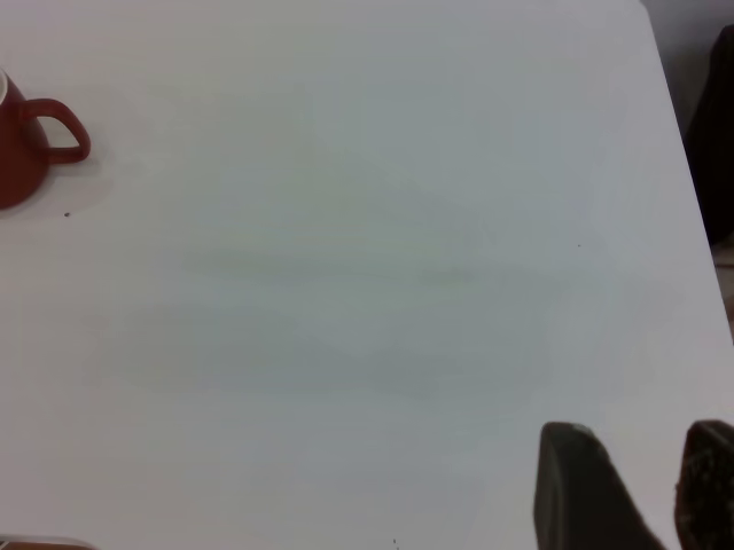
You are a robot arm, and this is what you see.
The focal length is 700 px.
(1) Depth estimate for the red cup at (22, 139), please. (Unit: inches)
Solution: Roughly 19.6 inches from the viewpoint.
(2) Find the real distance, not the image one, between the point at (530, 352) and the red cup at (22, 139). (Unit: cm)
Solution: approx 39.2 centimeters
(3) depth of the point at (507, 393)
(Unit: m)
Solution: Its depth is about 0.487 meters.
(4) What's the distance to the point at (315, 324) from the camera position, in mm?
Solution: 506 millimeters, roughly.
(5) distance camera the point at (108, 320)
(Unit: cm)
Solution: Around 50.0 centimeters.
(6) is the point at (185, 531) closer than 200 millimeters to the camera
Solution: No.
